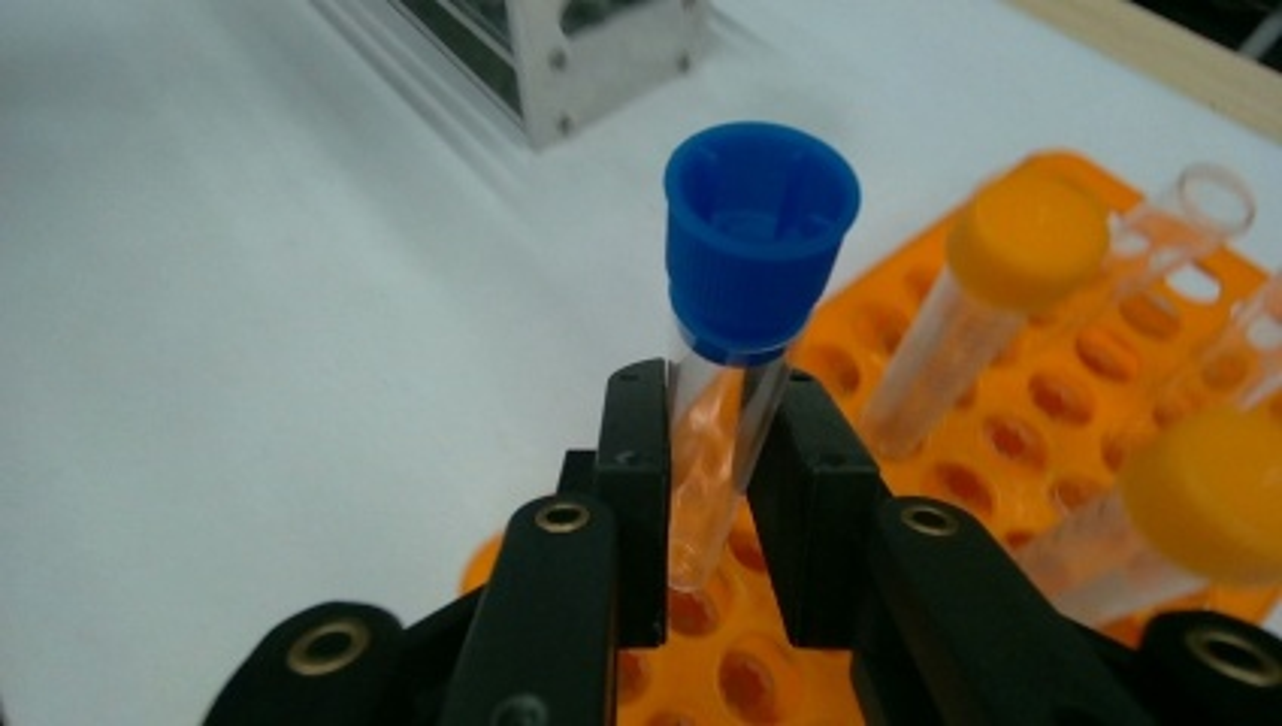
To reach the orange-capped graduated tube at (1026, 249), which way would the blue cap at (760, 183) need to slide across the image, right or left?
right
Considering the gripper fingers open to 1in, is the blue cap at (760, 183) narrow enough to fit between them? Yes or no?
yes
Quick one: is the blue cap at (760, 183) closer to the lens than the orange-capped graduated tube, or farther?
closer
